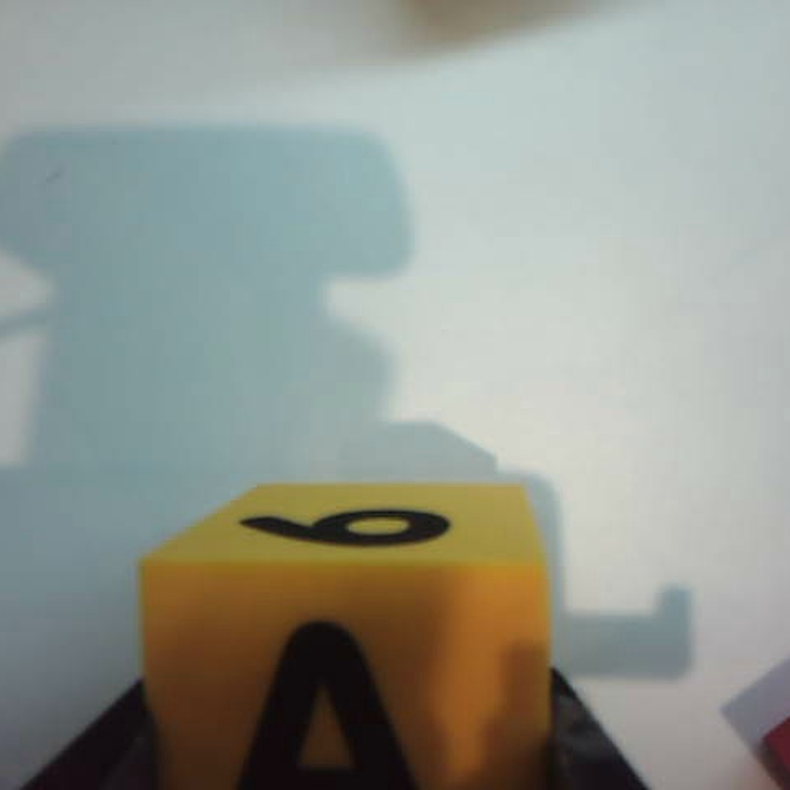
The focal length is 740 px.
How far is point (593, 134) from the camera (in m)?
0.151
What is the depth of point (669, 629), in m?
0.157
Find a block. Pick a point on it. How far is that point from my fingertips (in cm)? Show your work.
Where the fingertips would meet: pixel (355, 696), depth ≈ 9.5 cm
Block: pixel (346, 634), depth ≈ 8.7 cm
Ahead = object depth - fingertip depth = 8.7 - 9.5 = -0.8 cm
Right of the fingertips ≈ 0.0 cm
Down from the fingertips ≈ -1.0 cm
Straight-line distance = √(ahead² + right² + down²) = √((-0.8)² + 0.0² + (-1.0)²) = 1.3 cm
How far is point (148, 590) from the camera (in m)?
0.087
